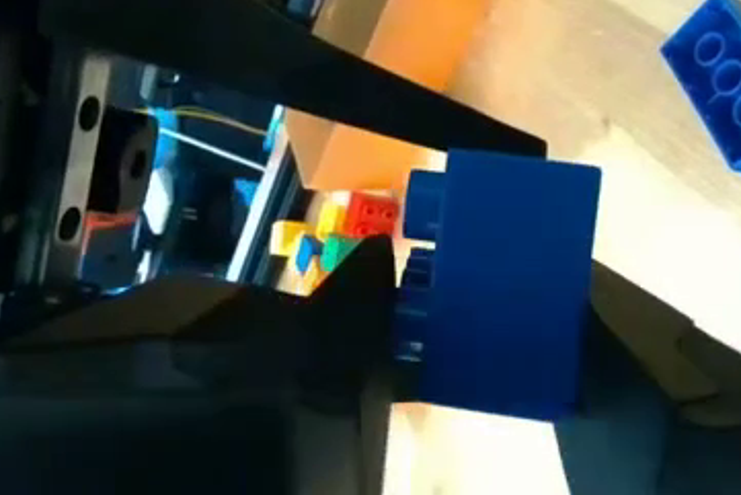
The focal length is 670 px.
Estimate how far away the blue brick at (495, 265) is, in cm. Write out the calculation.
True size ≈ 3.0 cm
Endpoints: (482, 409), (506, 157)
Size in pixels = √((506 - 482)² + (409 - 157)²) = 253 px
Distance = focal length · true size / size in pixels = 670 · 3.0 / 253 = 7.9 cm
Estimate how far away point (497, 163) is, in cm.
8.2
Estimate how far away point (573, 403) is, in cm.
7.8
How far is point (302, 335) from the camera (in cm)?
7.0
